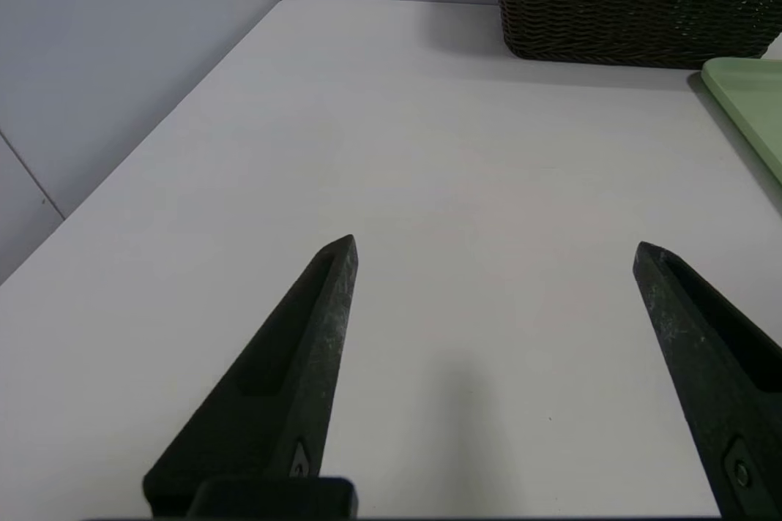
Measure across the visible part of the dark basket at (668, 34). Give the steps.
Actual size ≈ 23.6 cm
Opposite edges: (504, 34), (778, 34)
Apparent size = 778 - 504 = 274 px
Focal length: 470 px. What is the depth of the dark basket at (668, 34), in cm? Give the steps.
Distance = focal length · actual size / apparent size = 470 · 23.6 / 274 = 40.5 cm
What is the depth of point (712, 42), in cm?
41.2
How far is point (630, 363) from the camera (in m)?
0.21
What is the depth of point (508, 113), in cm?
36.7
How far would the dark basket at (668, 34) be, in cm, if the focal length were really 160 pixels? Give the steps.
Distance = focal length · actual size / apparent size = 160 · 23.6 / 274 = 13.8 cm
